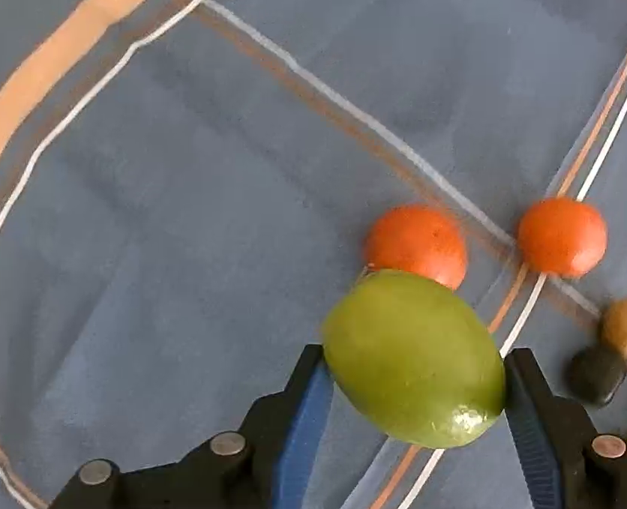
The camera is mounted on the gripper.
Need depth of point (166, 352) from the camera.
Roughly 0.159 meters.
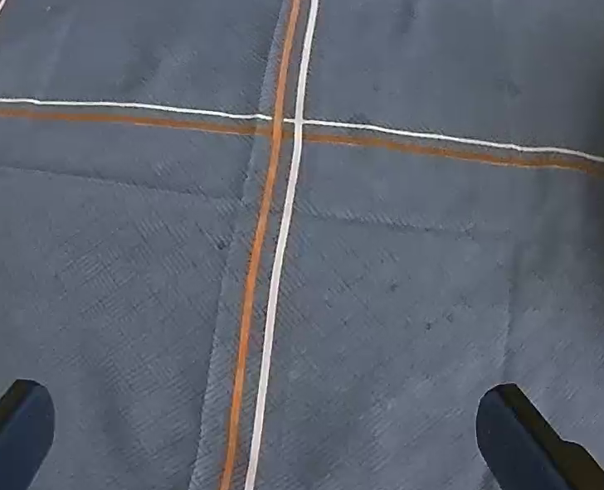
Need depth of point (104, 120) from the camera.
Roughly 0.229 meters.
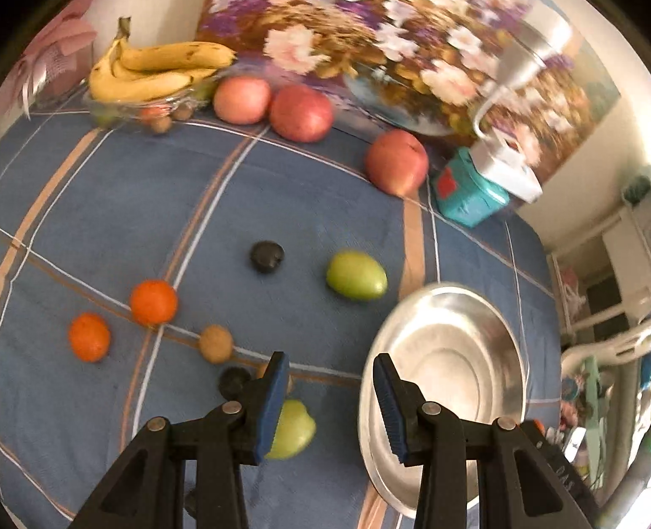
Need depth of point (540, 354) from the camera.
Roughly 0.297 meters.
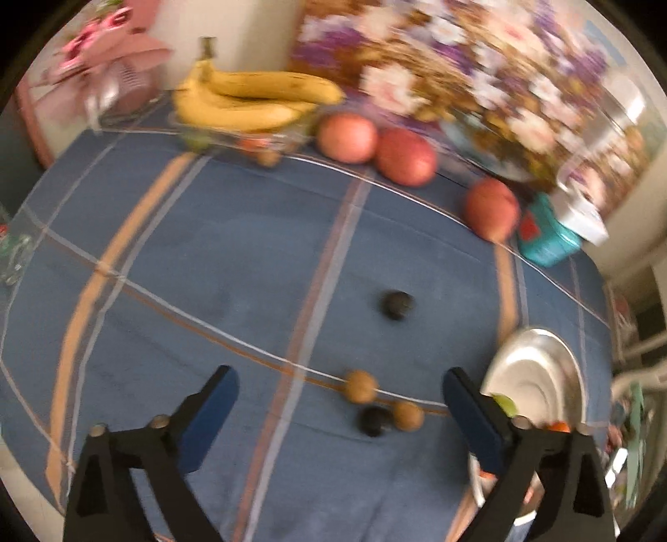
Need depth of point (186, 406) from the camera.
Roughly 0.070 meters.
